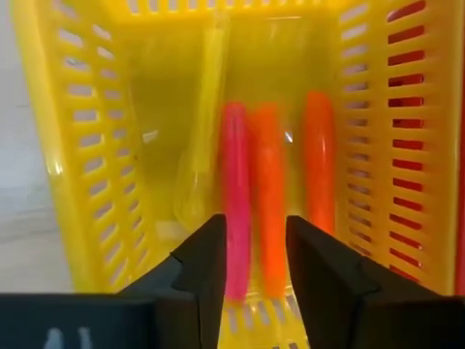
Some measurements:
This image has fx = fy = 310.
In my own camera frame, to point at the yellow basket at (66, 166) I have to go up.
The pink marker at (232, 194) sits 0.024 m from the gripper's fingertips.
Measured sideways from the fingers, the position of the yellow basket at (66, 166) is 0.050 m to the left.
